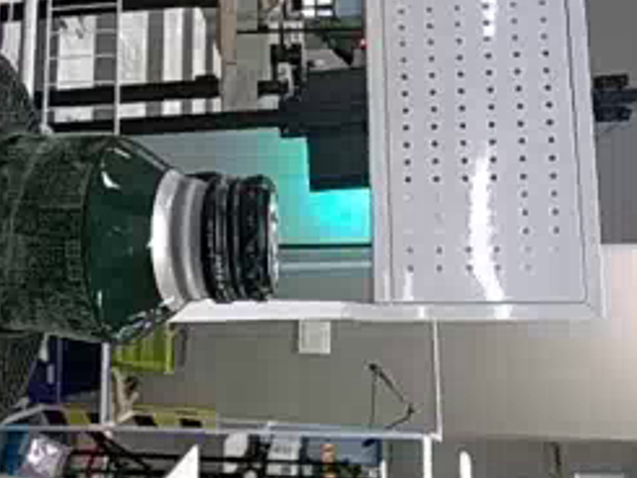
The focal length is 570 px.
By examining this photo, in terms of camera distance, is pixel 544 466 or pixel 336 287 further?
pixel 544 466

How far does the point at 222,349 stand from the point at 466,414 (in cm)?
90.1

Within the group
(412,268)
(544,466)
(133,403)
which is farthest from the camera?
(544,466)

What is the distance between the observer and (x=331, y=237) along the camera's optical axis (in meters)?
2.19

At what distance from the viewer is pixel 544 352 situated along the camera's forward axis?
2109 mm

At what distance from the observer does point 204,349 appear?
6.957ft

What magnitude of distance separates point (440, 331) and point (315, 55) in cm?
710.1

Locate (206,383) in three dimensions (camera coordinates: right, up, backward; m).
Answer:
(-0.426, -0.546, -2.100)

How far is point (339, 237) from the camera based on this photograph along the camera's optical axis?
2195 mm

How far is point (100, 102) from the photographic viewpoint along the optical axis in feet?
5.72

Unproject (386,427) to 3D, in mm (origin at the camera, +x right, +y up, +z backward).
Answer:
(229, -666, -2052)

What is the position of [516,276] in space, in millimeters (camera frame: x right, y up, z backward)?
(162, -32, -500)

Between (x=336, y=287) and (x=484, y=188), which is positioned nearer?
(x=484, y=188)

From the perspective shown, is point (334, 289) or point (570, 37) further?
point (334, 289)

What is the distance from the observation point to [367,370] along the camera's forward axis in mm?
2086

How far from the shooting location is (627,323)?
2117 millimetres

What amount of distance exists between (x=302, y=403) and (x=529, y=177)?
5.640ft

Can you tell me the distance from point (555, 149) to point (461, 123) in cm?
8.0

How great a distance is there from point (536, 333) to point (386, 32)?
180.5 cm

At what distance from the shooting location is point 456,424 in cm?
207.7

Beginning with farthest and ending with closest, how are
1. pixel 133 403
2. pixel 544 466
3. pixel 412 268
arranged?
pixel 544 466
pixel 133 403
pixel 412 268

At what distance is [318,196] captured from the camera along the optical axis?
2.21 metres

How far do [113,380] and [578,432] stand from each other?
158.9 cm
